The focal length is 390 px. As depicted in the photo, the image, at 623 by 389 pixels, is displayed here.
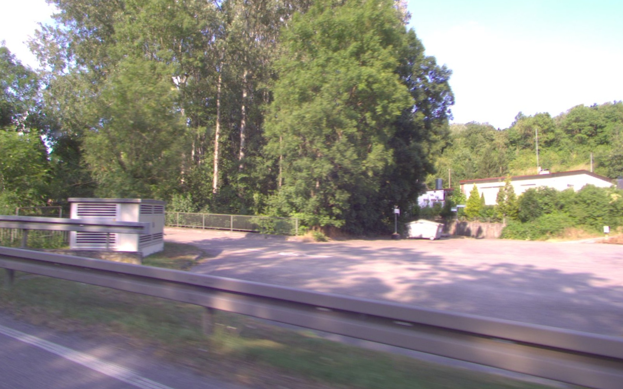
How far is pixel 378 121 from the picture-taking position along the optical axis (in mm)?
23151

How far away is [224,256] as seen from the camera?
14.6m

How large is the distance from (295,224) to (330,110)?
21.5 ft

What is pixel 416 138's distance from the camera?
1140 inches

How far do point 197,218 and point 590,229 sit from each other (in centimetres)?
3703

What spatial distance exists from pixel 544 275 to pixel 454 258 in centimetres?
405

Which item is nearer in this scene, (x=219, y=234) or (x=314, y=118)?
(x=314, y=118)

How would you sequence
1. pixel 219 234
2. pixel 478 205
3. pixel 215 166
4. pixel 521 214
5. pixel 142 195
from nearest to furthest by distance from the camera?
1. pixel 142 195
2. pixel 219 234
3. pixel 215 166
4. pixel 521 214
5. pixel 478 205

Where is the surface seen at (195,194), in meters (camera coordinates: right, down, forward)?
(-9.21, -0.04, 30.26)

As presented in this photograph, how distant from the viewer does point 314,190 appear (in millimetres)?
22744

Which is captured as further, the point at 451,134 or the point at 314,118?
the point at 451,134

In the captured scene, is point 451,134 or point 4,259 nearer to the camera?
point 4,259

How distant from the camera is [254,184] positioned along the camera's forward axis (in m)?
34.4

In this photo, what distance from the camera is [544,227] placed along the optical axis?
38.9m

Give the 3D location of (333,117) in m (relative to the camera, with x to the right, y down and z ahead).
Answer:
(1.22, -4.16, 21.60)

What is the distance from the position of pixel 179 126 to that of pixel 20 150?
7409mm

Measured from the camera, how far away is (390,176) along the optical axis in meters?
28.7

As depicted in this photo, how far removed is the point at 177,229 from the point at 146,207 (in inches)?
543

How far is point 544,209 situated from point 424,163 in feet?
73.7

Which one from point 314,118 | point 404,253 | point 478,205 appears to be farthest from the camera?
point 478,205

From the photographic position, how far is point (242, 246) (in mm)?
18380

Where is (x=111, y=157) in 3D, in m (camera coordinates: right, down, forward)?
(-8.12, -1.45, 15.37)

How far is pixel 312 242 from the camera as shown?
21.0 metres
